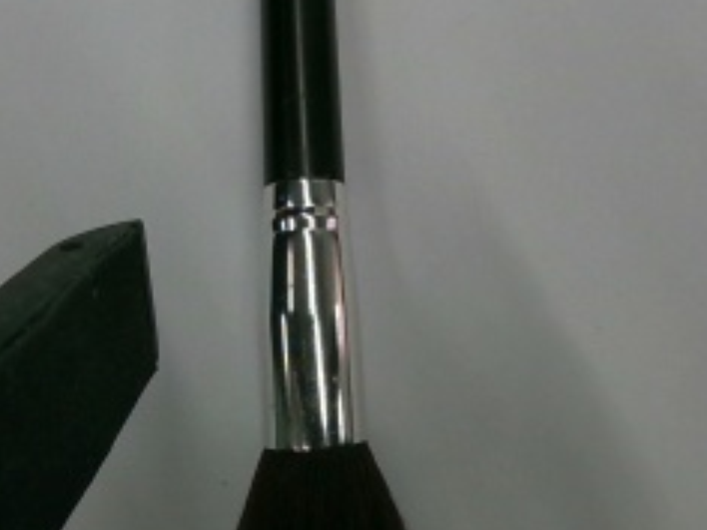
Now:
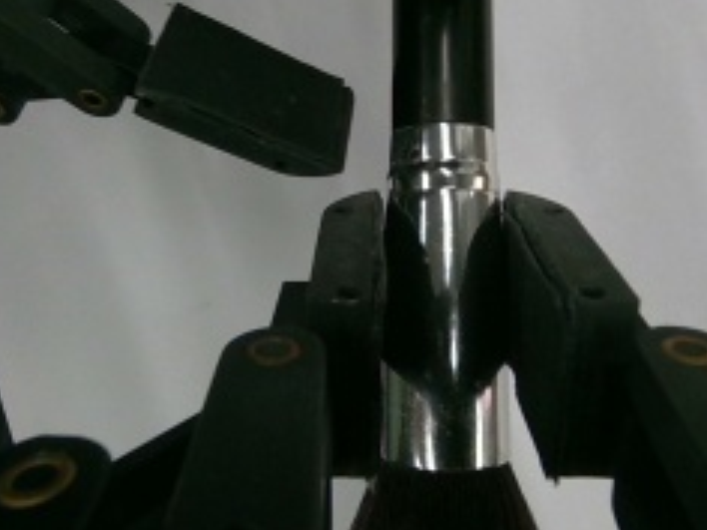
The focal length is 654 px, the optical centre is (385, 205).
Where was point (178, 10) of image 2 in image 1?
moved
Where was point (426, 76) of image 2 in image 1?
moved
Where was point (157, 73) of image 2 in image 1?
moved
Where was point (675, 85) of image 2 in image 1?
[556, 18]
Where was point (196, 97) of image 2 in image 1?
moved
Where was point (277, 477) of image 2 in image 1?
on the gripper
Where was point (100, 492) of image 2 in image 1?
on the gripper
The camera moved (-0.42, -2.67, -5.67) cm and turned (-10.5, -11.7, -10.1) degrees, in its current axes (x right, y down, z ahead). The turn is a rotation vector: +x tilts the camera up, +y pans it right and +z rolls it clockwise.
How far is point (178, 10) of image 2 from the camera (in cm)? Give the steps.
Same point in image 1: it moved, so can't triangulate
Depth ≈ 12.5 cm
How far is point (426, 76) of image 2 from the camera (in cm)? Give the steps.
Same point in image 1: it moved, so can't triangulate
Depth ≈ 8.3 cm
